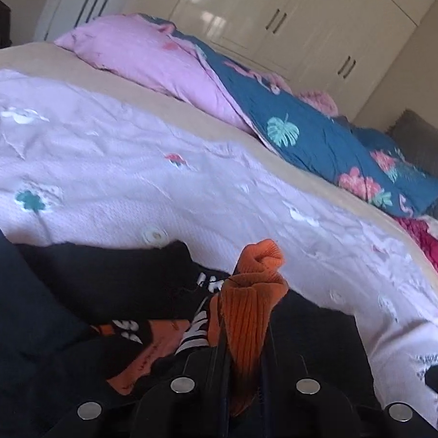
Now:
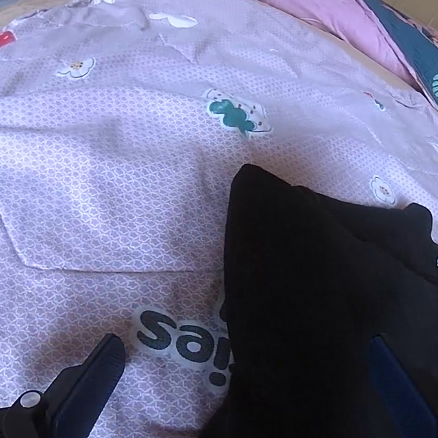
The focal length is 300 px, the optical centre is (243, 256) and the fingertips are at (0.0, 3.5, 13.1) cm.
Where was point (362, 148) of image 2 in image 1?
[138, 206]
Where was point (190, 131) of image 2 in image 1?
[5, 215]
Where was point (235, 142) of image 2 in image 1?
[29, 219]
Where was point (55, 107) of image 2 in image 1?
out of view
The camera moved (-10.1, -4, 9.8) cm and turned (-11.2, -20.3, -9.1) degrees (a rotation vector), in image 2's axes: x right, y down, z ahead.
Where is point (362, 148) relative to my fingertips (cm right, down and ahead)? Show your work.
Same point in image 1: (138, 206)
Lens distortion: too large to triangulate
Depth ≈ 25.8 cm
Right of the camera ≈ 11.4 cm
Down from the camera ≈ -10.3 cm
From the fingertips = (right, down, depth) - fingertips = (11.4, -10.3, 25.8) - (0.0, 3.5, 13.1) = (11.4, -13.8, 12.7) cm
Would the fingertips close on that exact spot? no
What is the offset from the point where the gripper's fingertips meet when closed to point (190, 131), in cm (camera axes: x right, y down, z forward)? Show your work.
Same point in image 1: (5, 215)
Lens distortion: too large to triangulate
Depth ≈ 18.0 cm
Right of the camera ≈ -3.4 cm
Down from the camera ≈ -8.1 cm
From the fingertips = (right, down, depth) - fingertips = (-3.4, -8.1, 18.0) - (0.0, 3.5, 13.1) = (-3.4, -11.6, 4.9) cm
Would the fingertips close on that exact spot? no
